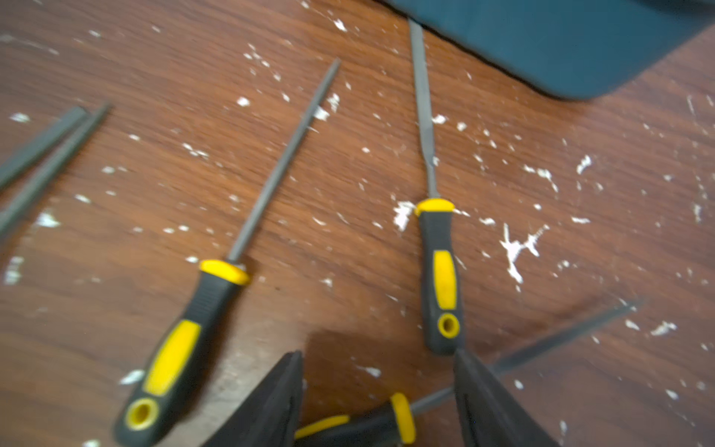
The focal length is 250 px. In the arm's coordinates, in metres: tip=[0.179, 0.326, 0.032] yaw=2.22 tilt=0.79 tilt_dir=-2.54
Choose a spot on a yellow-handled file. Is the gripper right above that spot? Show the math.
Yellow-handled file: at (363, 424)
Spot straight below the gripper: (362, 361)
Gap right in the picture ≈ 0.000 m
Gap up in the picture ≈ -0.019 m
Picture right, in the arm's axes = (cos(yaw), sin(yaw)) = (cos(2.22), sin(2.22)) = (-0.605, 0.797)
Picture up, in the arm's axes = (-sin(yaw), cos(yaw)) = (-0.797, -0.605)
Move = gap right × picture right + gap up × picture up = 0.000 × (-0.605, 0.797) + (-0.019) × (-0.797, -0.605) = (0.015, 0.011) m
Goal = tip + move = (0.179, 0.326) + (0.015, 0.011) = (0.194, 0.337) m
Distance to move = √(0.015² + 0.011²) = 0.019 m
Lined up (within 0.02 m)? 0.019 < 0.02, so yes
